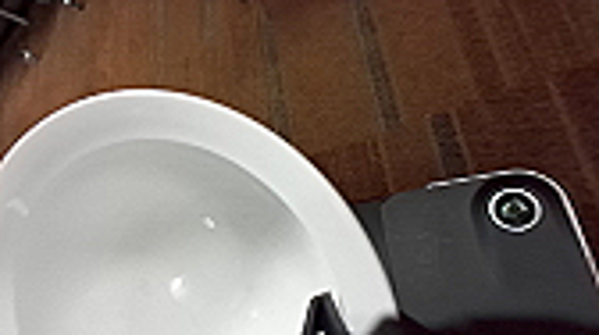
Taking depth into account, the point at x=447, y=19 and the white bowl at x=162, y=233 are eight hundred twenty-four millimetres apart.
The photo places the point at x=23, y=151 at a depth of one hundred sixty-seven millimetres.
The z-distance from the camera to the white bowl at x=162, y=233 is one hundred seventy-six millimetres.
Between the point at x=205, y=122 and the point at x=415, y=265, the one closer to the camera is the point at x=205, y=122.
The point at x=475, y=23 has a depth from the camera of seven hundred twenty-eight millimetres.
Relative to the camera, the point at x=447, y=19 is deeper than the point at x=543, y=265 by three hundred ninety-one millimetres.
